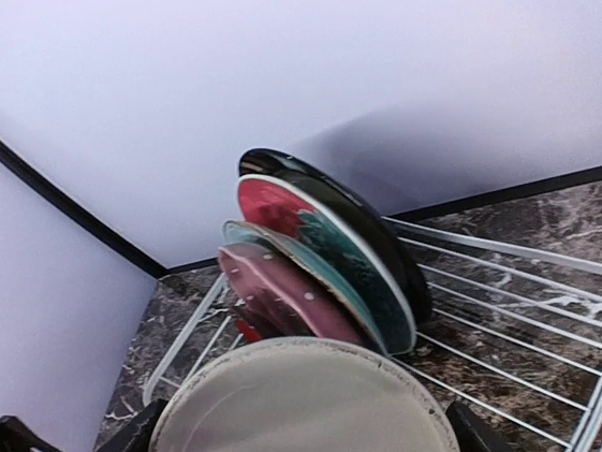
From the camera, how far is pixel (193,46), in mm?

359 millimetres

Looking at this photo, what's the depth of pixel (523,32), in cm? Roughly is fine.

26 centimetres

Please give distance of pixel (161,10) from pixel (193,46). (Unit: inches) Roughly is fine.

2 inches

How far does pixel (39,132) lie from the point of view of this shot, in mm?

545 millimetres

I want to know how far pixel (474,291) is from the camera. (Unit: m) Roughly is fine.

0.34 metres

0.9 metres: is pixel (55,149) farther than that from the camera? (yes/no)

No

